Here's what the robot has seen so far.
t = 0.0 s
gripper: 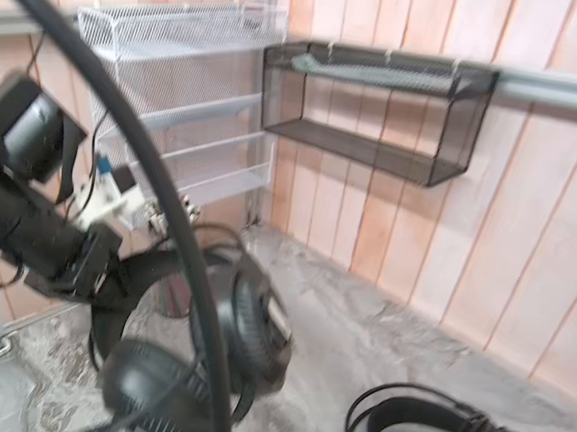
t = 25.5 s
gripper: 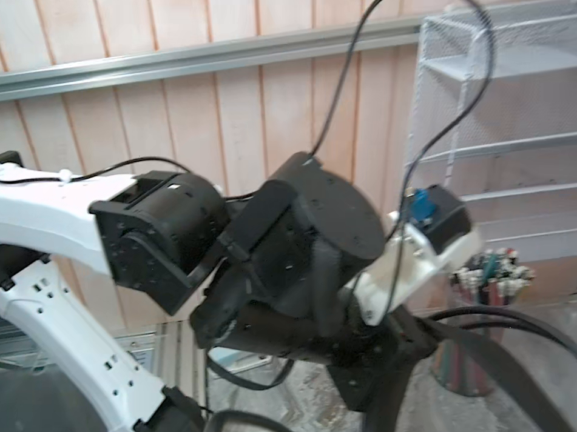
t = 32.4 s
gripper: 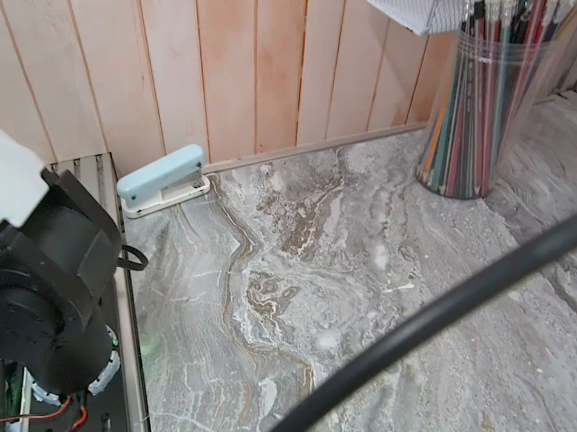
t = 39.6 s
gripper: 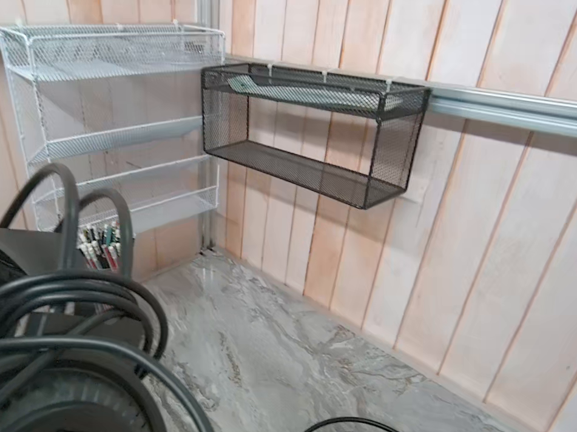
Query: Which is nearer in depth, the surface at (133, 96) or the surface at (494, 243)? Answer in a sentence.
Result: The surface at (494, 243) is nearer.
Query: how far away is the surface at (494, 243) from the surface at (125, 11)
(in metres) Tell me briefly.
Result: roughly 0.680 metres
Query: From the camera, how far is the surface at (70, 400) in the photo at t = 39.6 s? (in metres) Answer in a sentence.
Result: The camera is 0.123 metres from the surface at (70, 400) in the photo at t = 39.6 s.
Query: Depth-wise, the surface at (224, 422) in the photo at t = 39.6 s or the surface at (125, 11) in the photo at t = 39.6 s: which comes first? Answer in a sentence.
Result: The surface at (224, 422) in the photo at t = 39.6 s is closest.
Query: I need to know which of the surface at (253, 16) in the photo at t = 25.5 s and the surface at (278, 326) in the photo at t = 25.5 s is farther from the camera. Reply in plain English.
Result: The surface at (253, 16) in the photo at t = 25.5 s, I'd say.
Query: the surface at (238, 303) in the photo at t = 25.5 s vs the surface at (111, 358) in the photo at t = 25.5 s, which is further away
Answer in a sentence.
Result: The surface at (111, 358) in the photo at t = 25.5 s is deeper.
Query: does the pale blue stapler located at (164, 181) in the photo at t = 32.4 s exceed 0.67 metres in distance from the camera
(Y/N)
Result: N.
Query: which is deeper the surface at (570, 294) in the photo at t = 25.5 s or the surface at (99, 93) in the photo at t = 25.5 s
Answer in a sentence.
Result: The surface at (570, 294) in the photo at t = 25.5 s is the farther one.
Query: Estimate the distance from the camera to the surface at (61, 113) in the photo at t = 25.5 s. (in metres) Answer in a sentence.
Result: I'd say 0.561 metres.
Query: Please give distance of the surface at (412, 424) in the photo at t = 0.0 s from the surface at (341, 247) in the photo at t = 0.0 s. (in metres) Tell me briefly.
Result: Around 0.401 metres.
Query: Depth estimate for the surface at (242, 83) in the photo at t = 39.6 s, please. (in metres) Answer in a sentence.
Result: I'd say 0.657 metres.
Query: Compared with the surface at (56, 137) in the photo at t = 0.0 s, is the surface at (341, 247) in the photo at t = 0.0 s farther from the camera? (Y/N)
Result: Y.
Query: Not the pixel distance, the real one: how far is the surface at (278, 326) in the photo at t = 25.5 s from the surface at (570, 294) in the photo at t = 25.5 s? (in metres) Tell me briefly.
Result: Best guess: 0.807 metres.
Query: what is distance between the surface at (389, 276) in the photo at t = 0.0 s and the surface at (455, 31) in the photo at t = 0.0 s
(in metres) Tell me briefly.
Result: About 0.399 metres.
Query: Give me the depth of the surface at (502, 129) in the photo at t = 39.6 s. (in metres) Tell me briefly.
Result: Depth: 0.579 metres.
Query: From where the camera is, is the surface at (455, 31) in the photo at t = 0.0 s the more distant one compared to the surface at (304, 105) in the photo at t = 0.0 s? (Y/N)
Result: N.
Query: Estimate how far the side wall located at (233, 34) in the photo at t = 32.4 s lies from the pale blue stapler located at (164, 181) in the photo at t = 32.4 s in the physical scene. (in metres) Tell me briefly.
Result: About 0.208 metres.
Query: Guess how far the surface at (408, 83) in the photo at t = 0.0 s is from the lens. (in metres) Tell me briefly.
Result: 0.594 metres from the camera.
